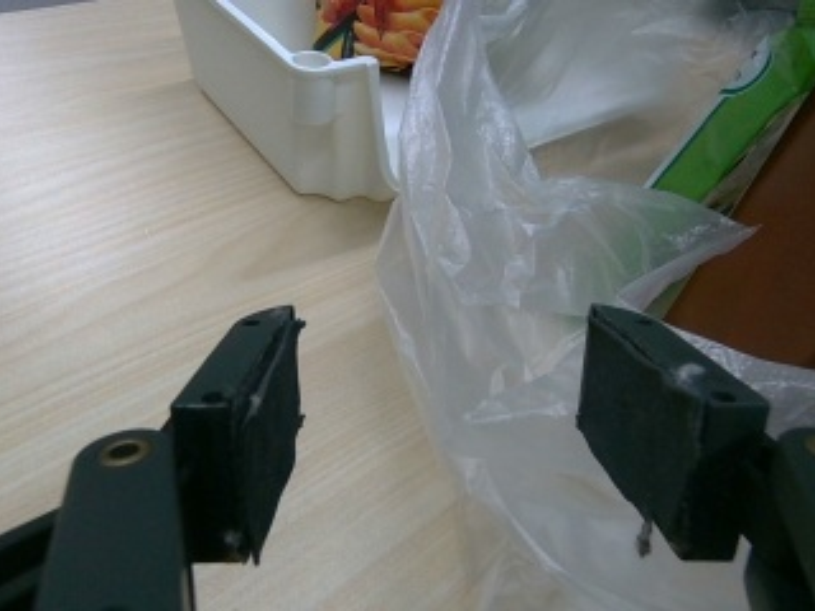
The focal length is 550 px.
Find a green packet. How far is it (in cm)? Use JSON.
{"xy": [706, 171], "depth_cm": 17.2}
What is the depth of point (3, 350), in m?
0.21
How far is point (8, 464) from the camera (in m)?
0.18
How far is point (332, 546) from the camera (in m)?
0.17
